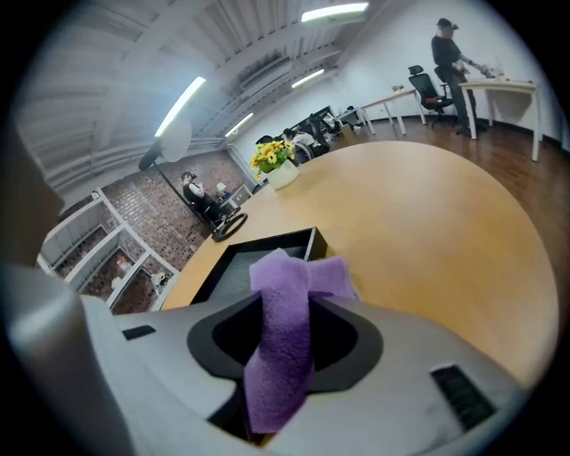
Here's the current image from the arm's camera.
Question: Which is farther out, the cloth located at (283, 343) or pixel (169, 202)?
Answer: pixel (169, 202)

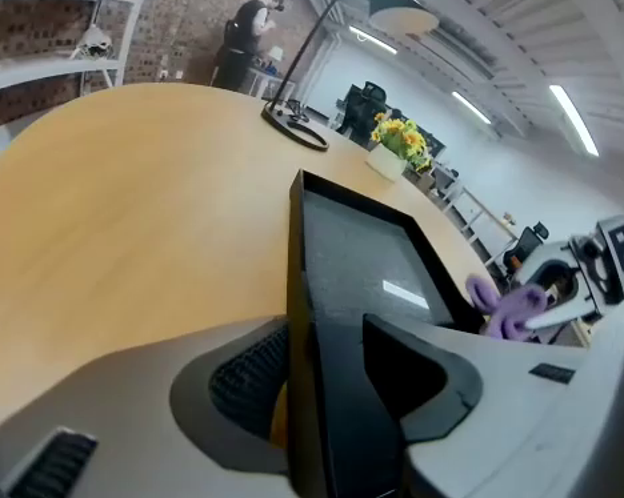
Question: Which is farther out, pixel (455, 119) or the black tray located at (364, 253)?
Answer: pixel (455, 119)

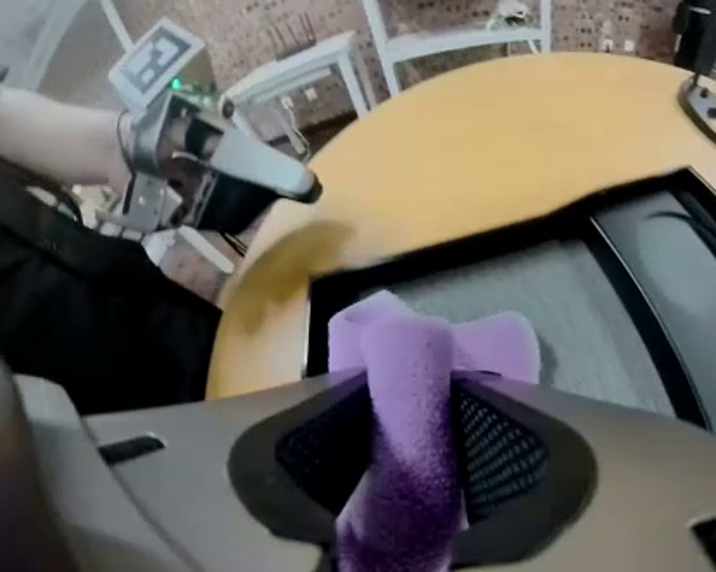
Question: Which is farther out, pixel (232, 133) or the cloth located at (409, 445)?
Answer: pixel (232, 133)

